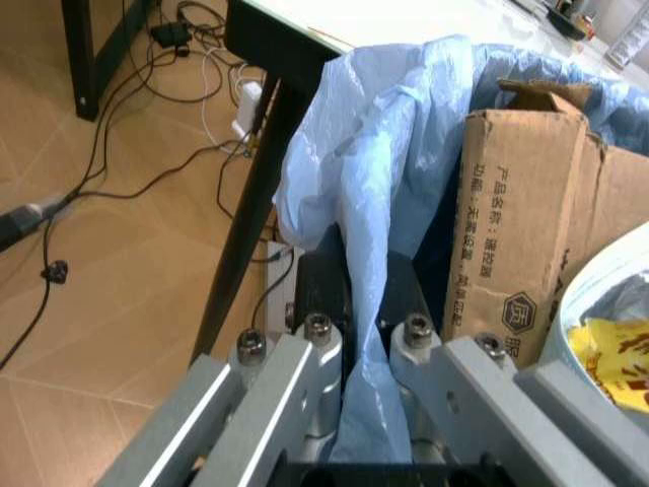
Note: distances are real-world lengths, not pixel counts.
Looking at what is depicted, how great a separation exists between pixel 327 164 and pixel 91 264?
0.94 meters

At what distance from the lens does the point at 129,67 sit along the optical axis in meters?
1.25

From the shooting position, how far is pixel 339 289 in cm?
10.4

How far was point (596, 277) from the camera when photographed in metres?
0.12

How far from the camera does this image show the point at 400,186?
0.14 meters

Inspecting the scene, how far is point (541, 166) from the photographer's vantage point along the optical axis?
115 mm

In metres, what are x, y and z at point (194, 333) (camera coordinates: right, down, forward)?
(-0.339, 0.178, 0.882)

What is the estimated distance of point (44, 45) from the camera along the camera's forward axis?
1.15 metres

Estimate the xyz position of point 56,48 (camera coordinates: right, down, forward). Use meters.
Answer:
(-0.939, -0.526, 1.161)

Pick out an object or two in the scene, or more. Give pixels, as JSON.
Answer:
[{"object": "bag", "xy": [355, 203]}]

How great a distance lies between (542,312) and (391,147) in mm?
75

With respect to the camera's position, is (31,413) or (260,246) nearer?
(31,413)

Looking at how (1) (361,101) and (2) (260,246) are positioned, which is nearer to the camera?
(1) (361,101)

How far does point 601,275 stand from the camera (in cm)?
11.8

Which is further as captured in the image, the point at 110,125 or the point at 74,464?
the point at 110,125

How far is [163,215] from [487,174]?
104.9 centimetres

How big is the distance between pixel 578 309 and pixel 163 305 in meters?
0.93

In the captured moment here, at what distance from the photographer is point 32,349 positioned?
0.73 metres
